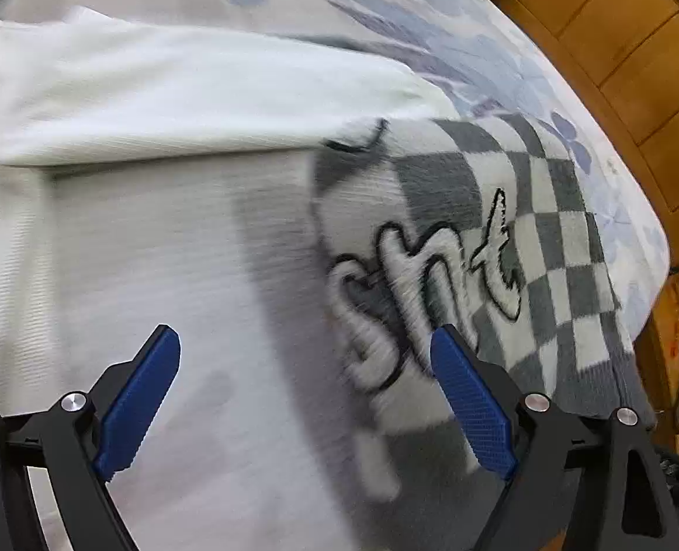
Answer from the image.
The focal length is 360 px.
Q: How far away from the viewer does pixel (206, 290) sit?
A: Approx. 21.1 cm
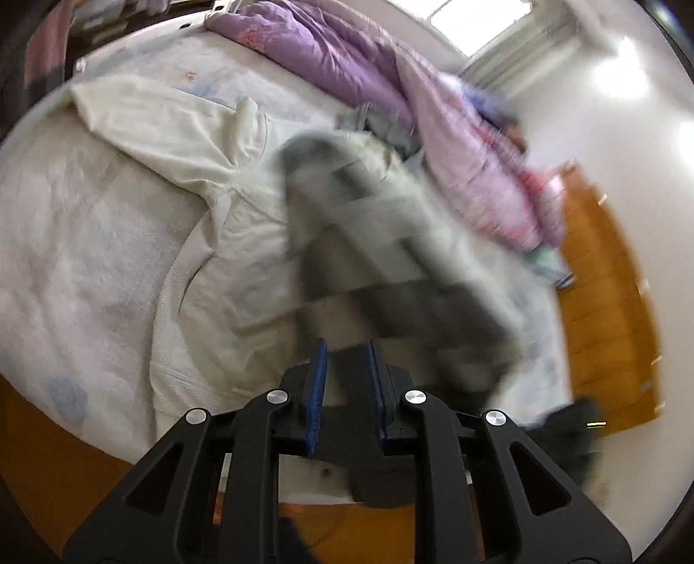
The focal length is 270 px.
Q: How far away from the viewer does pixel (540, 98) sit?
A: Approx. 177.9 cm
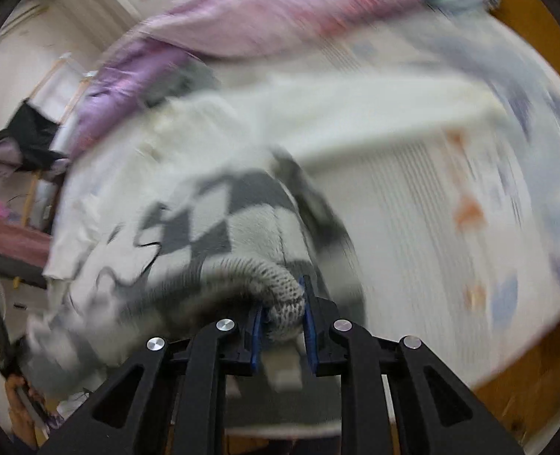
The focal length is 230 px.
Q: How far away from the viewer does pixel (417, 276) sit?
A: Approx. 23.7 cm
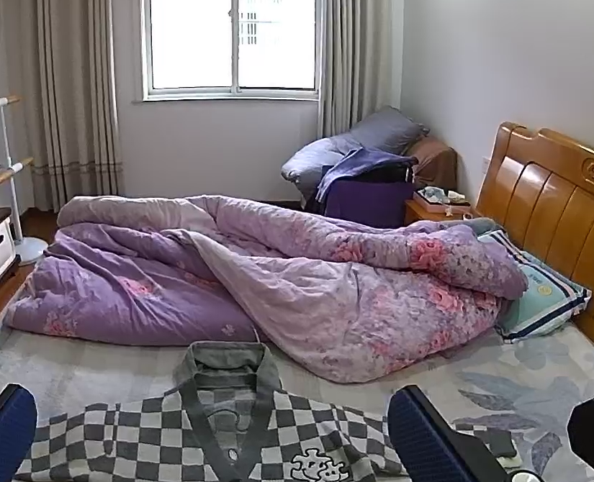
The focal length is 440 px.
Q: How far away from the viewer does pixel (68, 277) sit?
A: Approx. 123.3 cm
